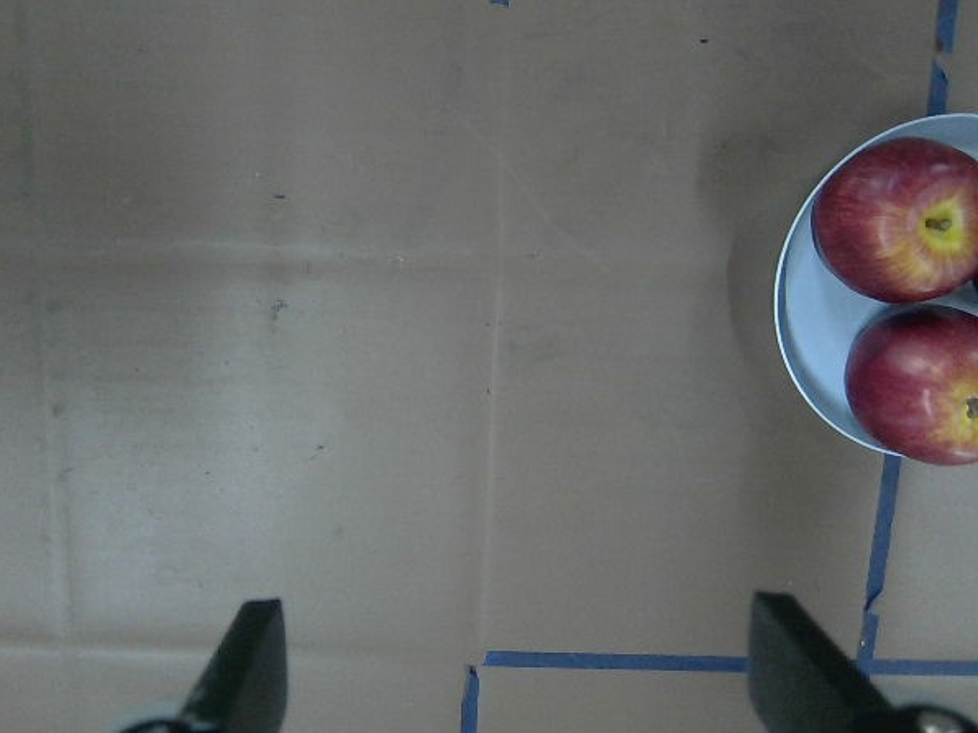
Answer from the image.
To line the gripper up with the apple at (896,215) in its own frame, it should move 7.3 inches right and 3.7 inches up.
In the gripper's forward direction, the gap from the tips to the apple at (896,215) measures 7.7 inches.
